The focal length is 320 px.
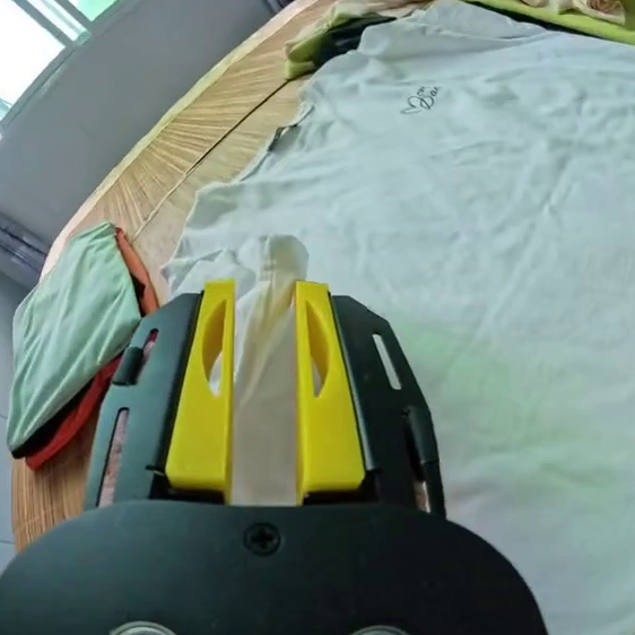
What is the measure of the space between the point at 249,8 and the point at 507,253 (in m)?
2.635

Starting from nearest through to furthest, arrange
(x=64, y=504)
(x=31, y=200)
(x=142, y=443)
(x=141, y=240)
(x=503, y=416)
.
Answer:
(x=142, y=443)
(x=503, y=416)
(x=64, y=504)
(x=141, y=240)
(x=31, y=200)

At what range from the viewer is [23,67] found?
99.7 centimetres

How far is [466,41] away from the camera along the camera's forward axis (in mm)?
319

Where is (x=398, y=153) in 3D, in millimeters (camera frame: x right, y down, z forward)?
(89, -168, 305)

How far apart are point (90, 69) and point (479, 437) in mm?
2424

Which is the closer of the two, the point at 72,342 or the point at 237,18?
the point at 72,342

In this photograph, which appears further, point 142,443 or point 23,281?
point 23,281

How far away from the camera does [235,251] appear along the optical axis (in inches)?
13.90

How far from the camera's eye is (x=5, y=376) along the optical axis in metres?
1.109

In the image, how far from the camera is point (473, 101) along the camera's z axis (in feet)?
0.920

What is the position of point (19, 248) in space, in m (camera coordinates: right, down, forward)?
(-1.983, -0.441, 1.499)

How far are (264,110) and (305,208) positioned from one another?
372mm

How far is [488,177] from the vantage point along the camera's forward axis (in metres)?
0.239

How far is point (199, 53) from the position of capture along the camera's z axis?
1602 mm

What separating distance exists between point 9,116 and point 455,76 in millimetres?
2380

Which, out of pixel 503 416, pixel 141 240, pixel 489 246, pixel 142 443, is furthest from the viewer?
pixel 141 240

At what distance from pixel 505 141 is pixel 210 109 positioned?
33.07 inches

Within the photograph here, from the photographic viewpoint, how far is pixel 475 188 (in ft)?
0.794

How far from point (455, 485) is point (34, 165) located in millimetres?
2453

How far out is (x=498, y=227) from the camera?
0.714 feet

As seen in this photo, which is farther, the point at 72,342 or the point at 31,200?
the point at 31,200

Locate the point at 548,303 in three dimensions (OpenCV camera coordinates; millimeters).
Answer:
(149, -6, 179)
